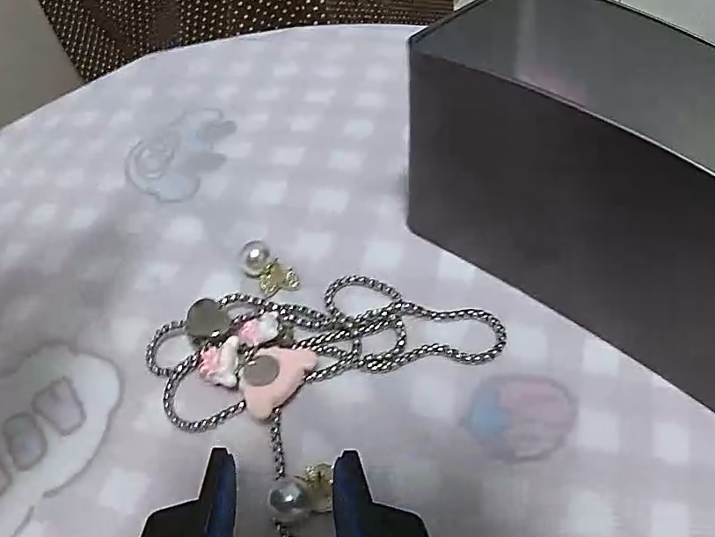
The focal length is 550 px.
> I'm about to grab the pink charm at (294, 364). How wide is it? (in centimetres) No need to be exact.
2 cm
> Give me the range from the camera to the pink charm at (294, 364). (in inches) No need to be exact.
6 in
